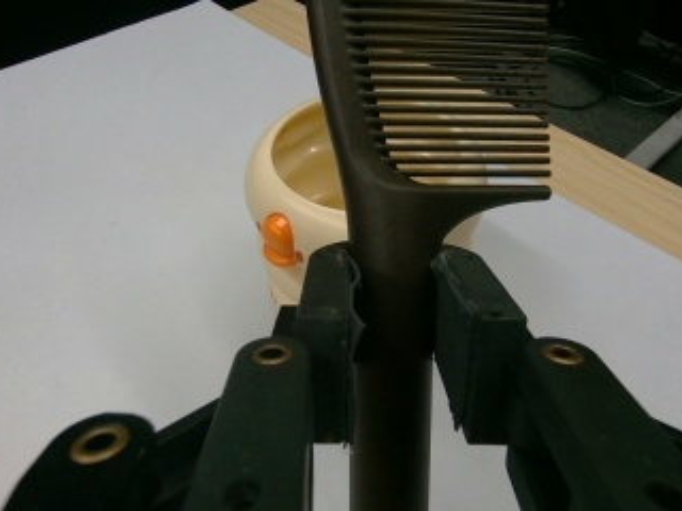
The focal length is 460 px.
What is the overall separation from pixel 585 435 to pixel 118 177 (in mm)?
345

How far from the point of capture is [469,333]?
0.075m

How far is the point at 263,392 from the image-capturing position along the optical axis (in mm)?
63

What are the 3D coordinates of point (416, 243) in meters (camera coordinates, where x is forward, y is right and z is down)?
(0.095, 0.016, -0.002)

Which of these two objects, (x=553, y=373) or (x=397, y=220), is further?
(x=397, y=220)

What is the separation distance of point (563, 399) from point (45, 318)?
0.280 metres

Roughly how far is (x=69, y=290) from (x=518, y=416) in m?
0.273

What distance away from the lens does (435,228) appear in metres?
0.095

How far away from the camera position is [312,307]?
0.078 metres

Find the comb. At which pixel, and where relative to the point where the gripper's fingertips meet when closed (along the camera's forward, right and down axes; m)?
[403,201], offset (-0.018, 0.001, -0.019)

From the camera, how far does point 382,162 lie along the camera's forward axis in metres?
0.096

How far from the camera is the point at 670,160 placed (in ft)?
4.209

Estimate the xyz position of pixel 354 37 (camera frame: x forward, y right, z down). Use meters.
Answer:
(0.096, 0.003, -0.046)

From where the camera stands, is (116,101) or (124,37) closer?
(116,101)

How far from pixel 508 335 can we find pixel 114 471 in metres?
0.058

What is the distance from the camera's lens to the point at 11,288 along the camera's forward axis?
275mm

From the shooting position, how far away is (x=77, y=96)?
15.71 inches

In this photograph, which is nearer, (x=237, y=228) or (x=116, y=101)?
(x=237, y=228)
